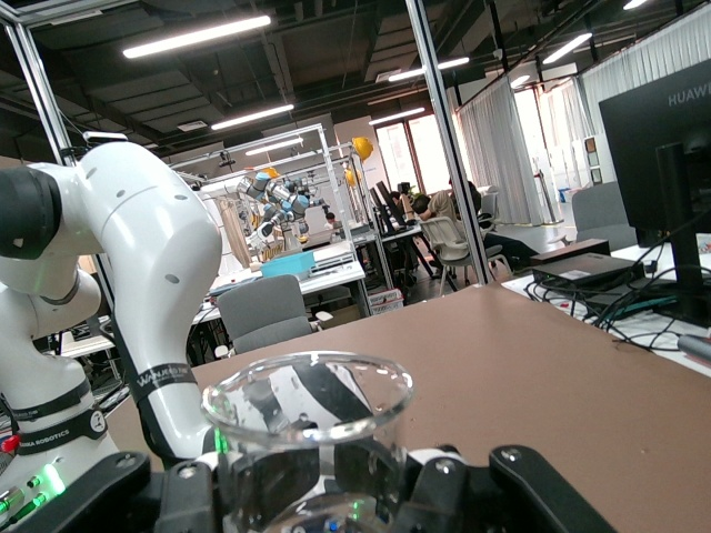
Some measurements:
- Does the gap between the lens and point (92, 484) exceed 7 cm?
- yep
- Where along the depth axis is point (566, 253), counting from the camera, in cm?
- Point (566, 253) lies at roughly 130.6 cm from the camera.
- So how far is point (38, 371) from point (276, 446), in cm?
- Point (38, 371) and point (276, 446) sit about 76.7 cm from each other.
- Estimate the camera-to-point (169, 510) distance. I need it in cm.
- Seen from the camera, point (169, 510) lies at a depth of 9.5 cm.
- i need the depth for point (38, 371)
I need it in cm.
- From the viewpoint of this photo, point (38, 371) is 67.5 cm away.
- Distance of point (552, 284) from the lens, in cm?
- The z-distance from the camera to point (552, 284) is 114.6 cm.
